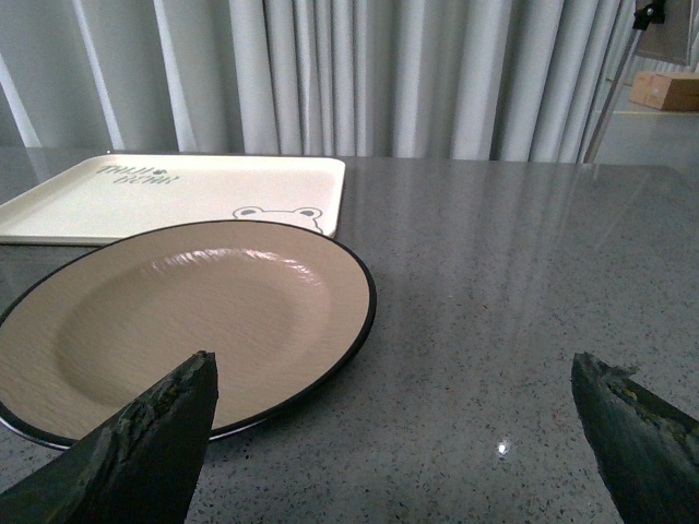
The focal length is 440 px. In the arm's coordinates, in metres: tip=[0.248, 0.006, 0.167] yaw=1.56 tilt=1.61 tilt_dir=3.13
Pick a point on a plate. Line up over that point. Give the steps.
Plate: pixel (268, 295)
Where the gripper would land: below the image
Gap right in the image ≈ -0.072 m
Gap up in the image ≈ 0.203 m
Image right, in the arm's axes = (cos(yaw), sin(yaw)) = (cos(1.56), sin(1.56)) = (0.011, 1.000)
Image up, in the arm's axes = (-sin(yaw), cos(yaw)) = (-1.000, 0.011)
Move = gap right * image right + gap up * image up = -0.072 * (0.011, 1.000) + 0.203 * (-1.000, 0.011) = (-0.204, -0.070) m
Goal = tip + move = (0.248, 0.006) + (-0.204, -0.070) = (0.044, -0.064) m
Length of the move = sqrt((-0.204)^2 + (-0.070)^2) = 0.216 m
Already lined up (within 0.02 m)? 0.216 >= 0.02, so no
